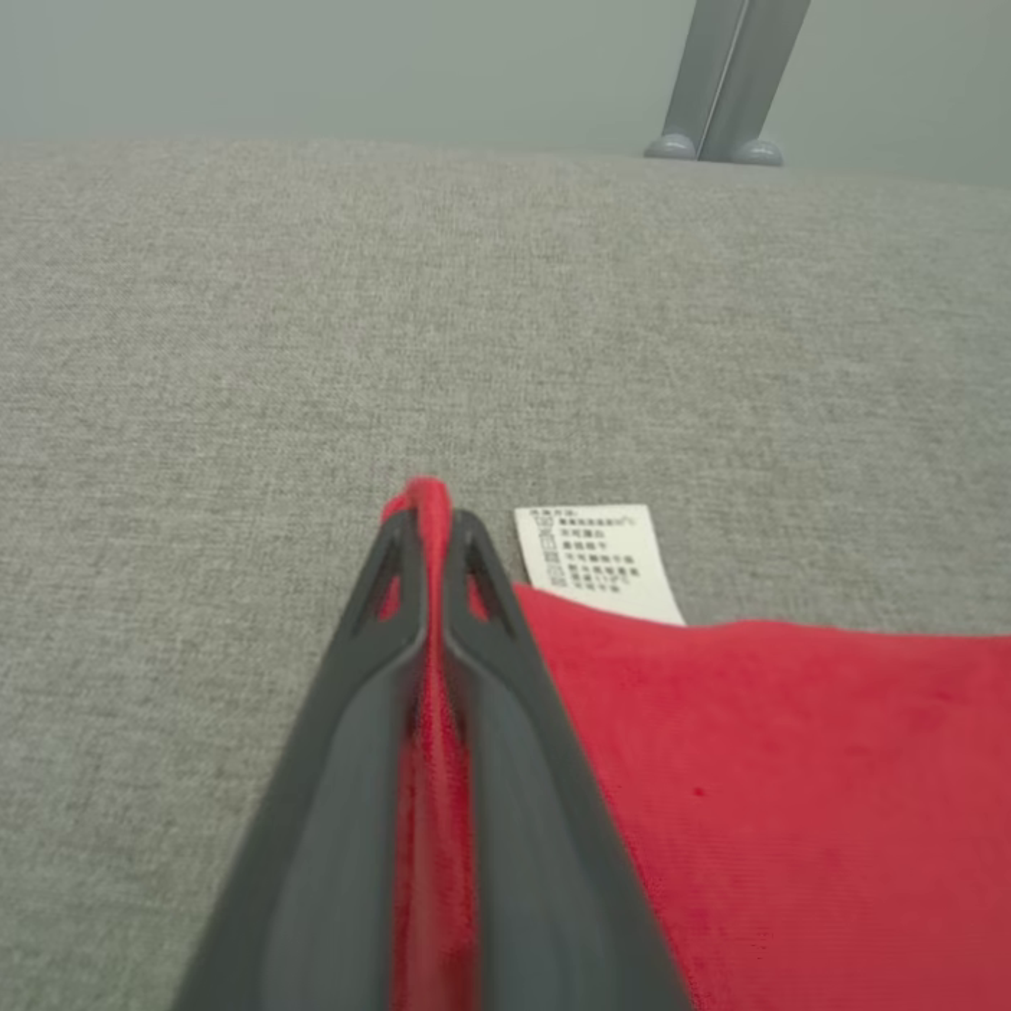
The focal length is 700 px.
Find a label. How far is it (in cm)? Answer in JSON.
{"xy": [588, 545], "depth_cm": 13.4}
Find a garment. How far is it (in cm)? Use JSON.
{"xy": [978, 833], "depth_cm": 10.1}
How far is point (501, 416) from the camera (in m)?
0.155
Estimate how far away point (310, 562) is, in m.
0.132
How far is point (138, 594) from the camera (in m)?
0.129
